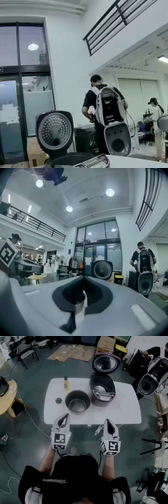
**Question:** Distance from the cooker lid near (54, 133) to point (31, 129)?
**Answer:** 2.55 meters

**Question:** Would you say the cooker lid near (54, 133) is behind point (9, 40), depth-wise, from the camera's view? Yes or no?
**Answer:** no

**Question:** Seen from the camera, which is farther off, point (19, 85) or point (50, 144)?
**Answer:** point (19, 85)

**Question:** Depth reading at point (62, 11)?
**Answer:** 3.95 meters

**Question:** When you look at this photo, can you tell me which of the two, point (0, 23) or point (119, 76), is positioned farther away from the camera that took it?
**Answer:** point (119, 76)

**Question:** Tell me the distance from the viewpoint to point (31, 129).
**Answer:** 2.70 meters

